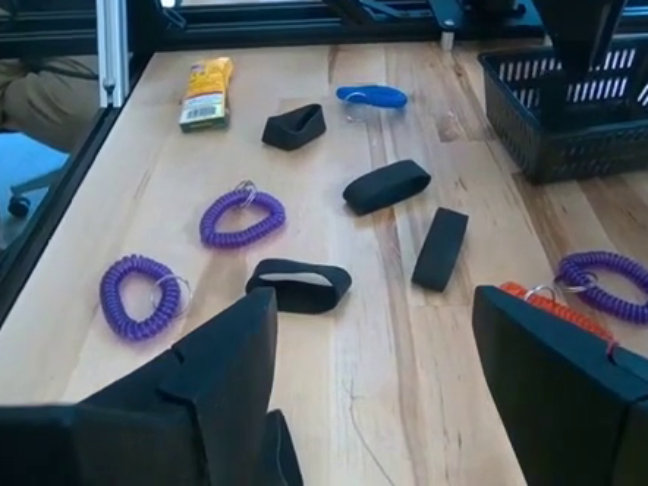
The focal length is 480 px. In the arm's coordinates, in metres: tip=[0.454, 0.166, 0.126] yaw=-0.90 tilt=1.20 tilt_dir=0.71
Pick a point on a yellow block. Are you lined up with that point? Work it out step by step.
Yellow block: pixel (208, 93)
Going straight down, the gripper lands: below the image
Gap right in the image ≈ -0.133 m
Gap up in the image ≈ 0.307 m
Image right, in the arm's axes = (cos(yaw), sin(yaw)) = (cos(-0.90), sin(-0.90)) = (0.622, -0.783)
Image up, in the arm's axes = (-sin(yaw), cos(yaw)) = (0.783, 0.622)
Move = gap right * image right + gap up * image up = -0.133 * (0.622, -0.783) + 0.307 * (0.783, 0.622) = (0.158, 0.295) m
Goal = tip + move = (0.454, 0.166) + (0.158, 0.295) = (0.612, 0.461) m
Length of the move = sqrt(0.158^2 + 0.295^2) = 0.335 m
Lined up (within 0.02 m)? 0.335 >= 0.02, so no
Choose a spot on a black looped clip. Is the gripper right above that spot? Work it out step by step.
Black looped clip: pixel (299, 284)
Going straight down, the gripper lands: below the image
Gap right in the image ≈ -0.042 m
Gap up in the image ≈ 0.101 m
Image right, in the arm's axes = (cos(yaw), sin(yaw)) = (cos(-0.90), sin(-0.90)) = (0.622, -0.783)
Image up, in the arm's axes = (-sin(yaw), cos(yaw)) = (0.783, 0.622)
Move = gap right * image right + gap up * image up = -0.042 * (0.622, -0.783) + 0.101 * (0.783, 0.622) = (0.053, 0.096) m
Goal = tip + move = (0.454, 0.166) + (0.053, 0.096) = (0.507, 0.262) m
Length of the move = sqrt(0.053^2 + 0.096^2) = 0.110 m
Lined up (within 0.02 m)? 0.110 >= 0.02, so no
